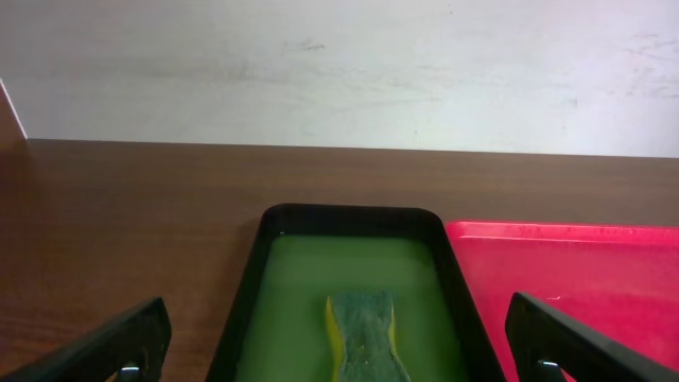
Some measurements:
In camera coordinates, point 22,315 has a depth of 28.9 centimetres.
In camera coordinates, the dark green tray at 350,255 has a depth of 36.5 centimetres.
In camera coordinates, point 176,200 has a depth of 45.4 centimetres.
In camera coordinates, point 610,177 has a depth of 56.0 centimetres.
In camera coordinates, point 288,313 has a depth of 29.7 centimetres.
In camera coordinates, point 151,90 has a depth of 58.0 centimetres.
